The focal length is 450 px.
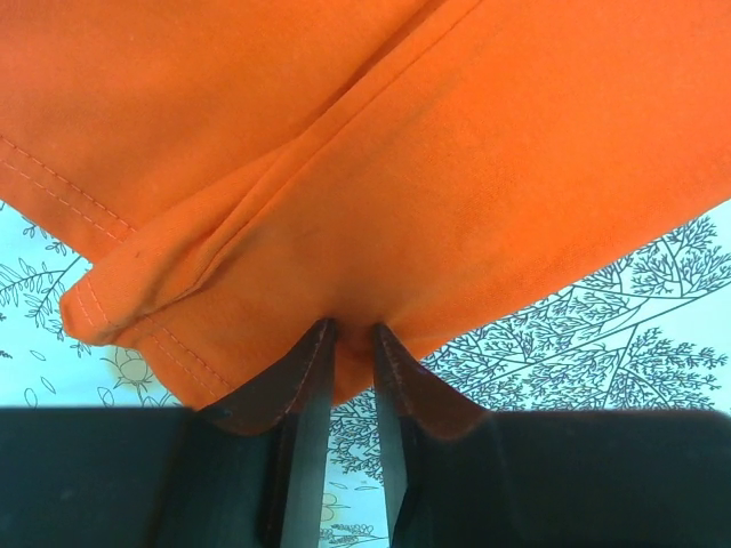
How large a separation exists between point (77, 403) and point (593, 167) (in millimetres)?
207

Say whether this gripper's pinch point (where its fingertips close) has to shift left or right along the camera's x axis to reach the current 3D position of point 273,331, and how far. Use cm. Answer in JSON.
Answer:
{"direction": "left", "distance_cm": 2.7}

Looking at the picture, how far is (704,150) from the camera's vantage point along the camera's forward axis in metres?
0.113

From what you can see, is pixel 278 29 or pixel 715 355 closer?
pixel 278 29

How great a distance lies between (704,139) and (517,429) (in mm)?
118

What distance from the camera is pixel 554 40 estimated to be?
0.346 ft

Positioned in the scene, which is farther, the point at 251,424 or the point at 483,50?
the point at 483,50

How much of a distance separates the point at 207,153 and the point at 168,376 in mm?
82

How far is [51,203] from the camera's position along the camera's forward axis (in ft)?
0.452

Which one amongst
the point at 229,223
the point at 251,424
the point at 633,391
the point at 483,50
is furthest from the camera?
the point at 633,391

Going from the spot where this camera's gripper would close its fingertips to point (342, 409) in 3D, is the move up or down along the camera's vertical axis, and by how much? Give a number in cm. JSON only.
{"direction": "down", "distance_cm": 3.2}

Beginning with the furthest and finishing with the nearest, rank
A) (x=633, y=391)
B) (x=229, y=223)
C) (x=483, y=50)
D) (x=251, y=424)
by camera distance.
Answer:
1. (x=633, y=391)
2. (x=229, y=223)
3. (x=483, y=50)
4. (x=251, y=424)

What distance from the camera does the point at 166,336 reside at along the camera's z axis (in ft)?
0.509

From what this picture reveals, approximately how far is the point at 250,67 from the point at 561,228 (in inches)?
3.75

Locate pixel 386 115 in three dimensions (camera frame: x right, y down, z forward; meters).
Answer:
(0.008, -0.042, 0.117)

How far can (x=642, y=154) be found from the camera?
0.115 metres

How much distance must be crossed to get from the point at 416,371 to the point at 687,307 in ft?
0.321

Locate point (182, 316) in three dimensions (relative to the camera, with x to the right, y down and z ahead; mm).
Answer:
(-59, 13, 151)

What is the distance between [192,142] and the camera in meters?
0.126

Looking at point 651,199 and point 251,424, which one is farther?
point 651,199

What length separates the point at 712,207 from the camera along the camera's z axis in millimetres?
119

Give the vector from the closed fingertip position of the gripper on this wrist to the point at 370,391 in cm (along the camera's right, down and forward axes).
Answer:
(0.7, 2.3, 1.5)

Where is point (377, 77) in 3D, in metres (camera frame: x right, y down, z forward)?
(0.005, -0.051, 0.113)

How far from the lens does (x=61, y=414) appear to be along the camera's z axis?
0.034m

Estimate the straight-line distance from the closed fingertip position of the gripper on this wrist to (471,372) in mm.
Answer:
45

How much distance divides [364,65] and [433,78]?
0.058 feet

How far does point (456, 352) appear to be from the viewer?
6.03 inches
